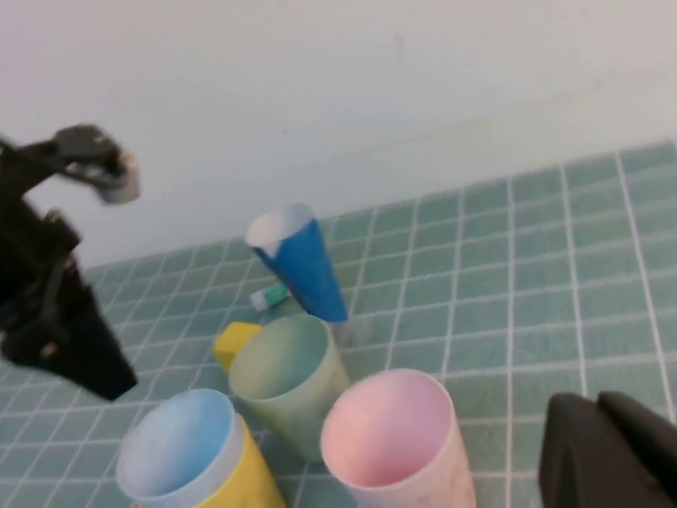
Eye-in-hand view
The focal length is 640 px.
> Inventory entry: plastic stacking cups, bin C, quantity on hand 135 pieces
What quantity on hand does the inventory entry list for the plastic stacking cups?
The entry lists 135 pieces on hand.
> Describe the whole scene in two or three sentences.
Several colorful cups sit close together on a green surface marked with a pale grid, with a plain white background behind them. A small yellow object and a small teal and white item are near the cups. Dark, blurry parts of a gripper show at the left edge and the lower right corner.
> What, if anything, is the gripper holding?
Nothing
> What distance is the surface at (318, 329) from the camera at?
Maybe 46 centimetres.
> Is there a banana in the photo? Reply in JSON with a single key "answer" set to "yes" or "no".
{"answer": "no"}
